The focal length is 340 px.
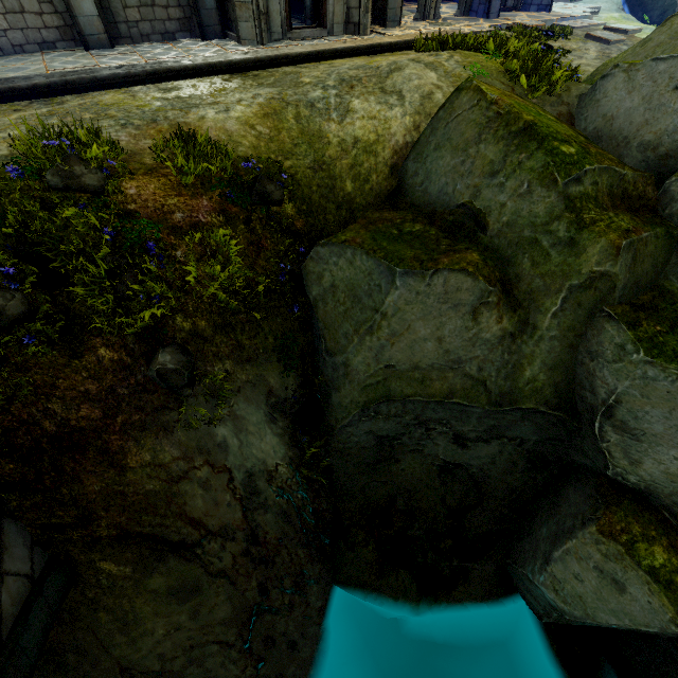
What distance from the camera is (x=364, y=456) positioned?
7555mm

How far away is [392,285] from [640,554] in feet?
16.9

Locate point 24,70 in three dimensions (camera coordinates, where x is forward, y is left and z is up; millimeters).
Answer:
(7848, 7271, 6217)

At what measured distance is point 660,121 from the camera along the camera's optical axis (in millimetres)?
5418

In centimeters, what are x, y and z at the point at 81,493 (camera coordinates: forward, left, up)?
(453, 345, -206)

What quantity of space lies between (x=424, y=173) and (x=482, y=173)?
129cm

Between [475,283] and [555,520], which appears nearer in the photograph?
[475,283]

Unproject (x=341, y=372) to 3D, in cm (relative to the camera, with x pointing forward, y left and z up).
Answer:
(638, -5, -63)

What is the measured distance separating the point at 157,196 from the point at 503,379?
633cm

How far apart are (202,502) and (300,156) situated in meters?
6.66

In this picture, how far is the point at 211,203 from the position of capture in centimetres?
575

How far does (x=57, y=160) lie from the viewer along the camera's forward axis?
4.64m

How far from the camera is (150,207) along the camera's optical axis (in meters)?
5.21

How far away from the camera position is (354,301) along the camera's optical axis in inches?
232

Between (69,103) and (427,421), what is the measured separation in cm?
963

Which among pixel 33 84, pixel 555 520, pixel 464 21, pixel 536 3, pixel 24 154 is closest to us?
pixel 24 154

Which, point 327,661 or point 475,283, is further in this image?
point 327,661

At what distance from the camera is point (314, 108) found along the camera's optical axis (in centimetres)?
726

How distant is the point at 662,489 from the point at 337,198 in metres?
7.30

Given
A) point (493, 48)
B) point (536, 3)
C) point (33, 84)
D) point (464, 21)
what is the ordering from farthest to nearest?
point (536, 3) > point (464, 21) > point (493, 48) > point (33, 84)

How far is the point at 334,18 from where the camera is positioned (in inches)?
424

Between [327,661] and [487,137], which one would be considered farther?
[327,661]

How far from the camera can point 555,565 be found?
5559 mm
